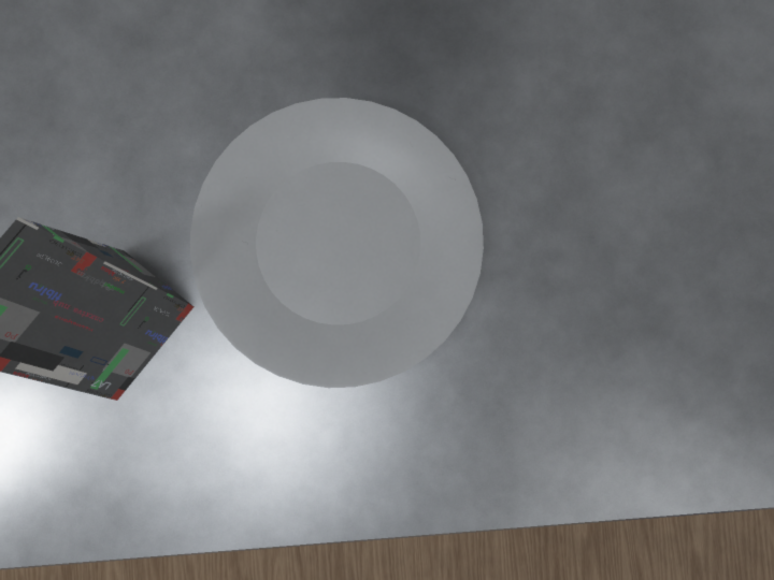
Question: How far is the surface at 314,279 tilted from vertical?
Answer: ~90 degrees

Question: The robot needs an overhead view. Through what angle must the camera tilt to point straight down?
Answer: ~4 degrees

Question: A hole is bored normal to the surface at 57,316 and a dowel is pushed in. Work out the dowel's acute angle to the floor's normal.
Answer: ~62 degrees

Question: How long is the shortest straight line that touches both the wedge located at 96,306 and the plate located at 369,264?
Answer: ~0.017 m

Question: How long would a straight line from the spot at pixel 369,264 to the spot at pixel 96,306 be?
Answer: ~0.221 m

